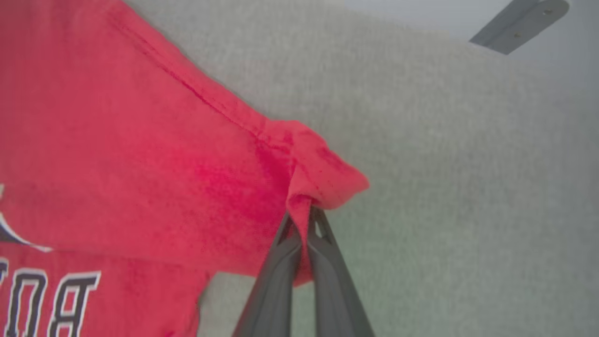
Query: What is the depth value of the spot at x=505, y=248? Reply in plain English.
Result: The photo places the spot at x=505, y=248 at a depth of 17.8cm.
Query: Measure the spot at x=544, y=168 to the spot at x=73, y=38, straight line. Reply in plain English.
Result: Going straight from the spot at x=544, y=168 to the spot at x=73, y=38 covers 40.9cm.
Query: Which is farther away in this picture, the spot at x=544, y=168 or the spot at x=133, y=246? Reply in plain English.
Result: Looking at the spot at x=544, y=168 and the spot at x=133, y=246, the one further back is the spot at x=544, y=168.
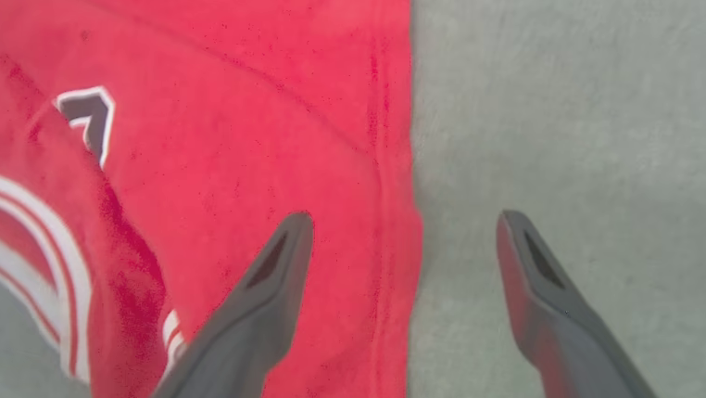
Query: What is the depth value of the spot at x=322, y=256? Reply in plain English.
Result: The photo places the spot at x=322, y=256 at a depth of 23.0cm.
Query: Measure the spot at x=572, y=236 to the spot at x=636, y=67, straight line. Reply in plain English.
Result: Going straight from the spot at x=572, y=236 to the spot at x=636, y=67 covers 9.1cm.
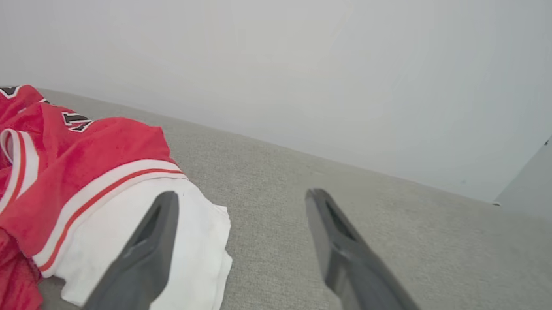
Query: What is the depth value of the spot at x=510, y=79? Reply in plain English.
Result: The photo places the spot at x=510, y=79 at a depth of 64.3cm.
Query: Measure the spot at x=4, y=261 to the spot at x=134, y=218, straight line. Reply in plain English.
Result: Going straight from the spot at x=4, y=261 to the spot at x=134, y=218 covers 8.0cm.
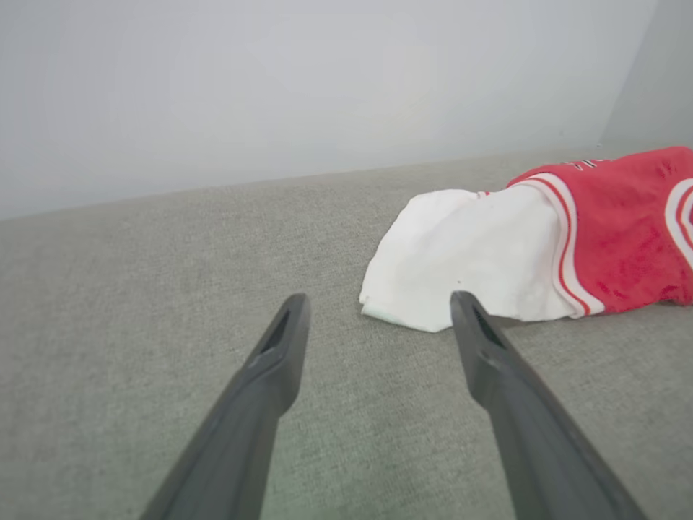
Query: What is the depth value of the spot at x=106, y=429? Reply in plain English.
Result: The photo places the spot at x=106, y=429 at a depth of 15.6cm.
Query: Measure the spot at x=20, y=328 to the spot at x=160, y=439, straight line. Reply in plain English.
Result: Going straight from the spot at x=20, y=328 to the spot at x=160, y=439 covers 11.7cm.
